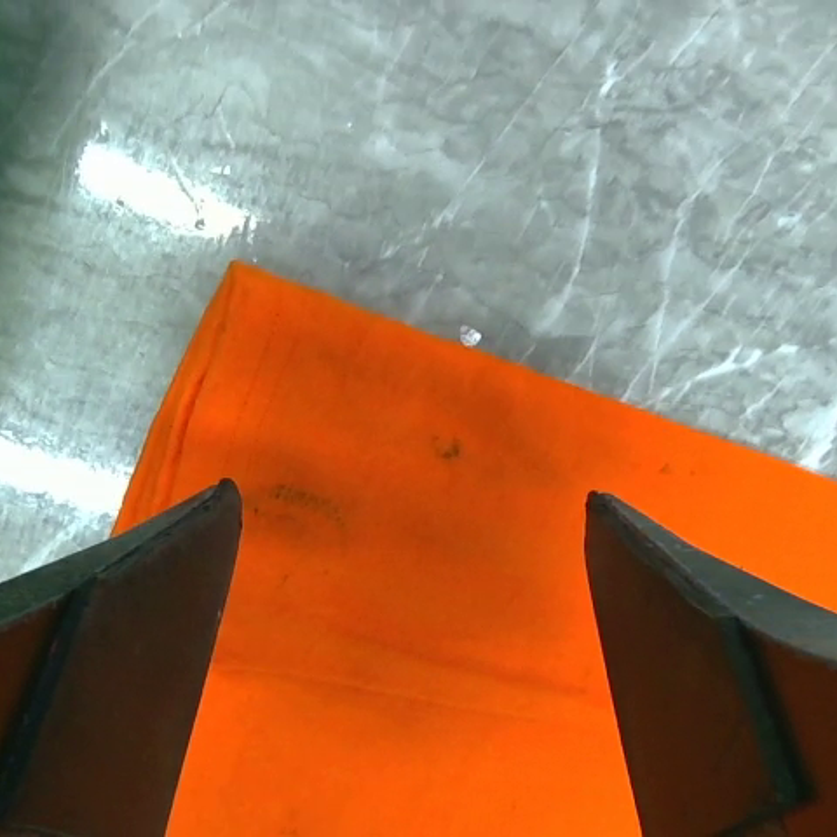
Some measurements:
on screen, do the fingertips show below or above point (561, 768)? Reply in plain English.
The fingertips appear above point (561, 768) in the shot.

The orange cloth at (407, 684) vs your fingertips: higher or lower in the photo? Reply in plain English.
In the photo, the orange cloth at (407, 684) appears lower than the fingertips.

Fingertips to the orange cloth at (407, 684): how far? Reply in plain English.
About 4 inches straight-line.

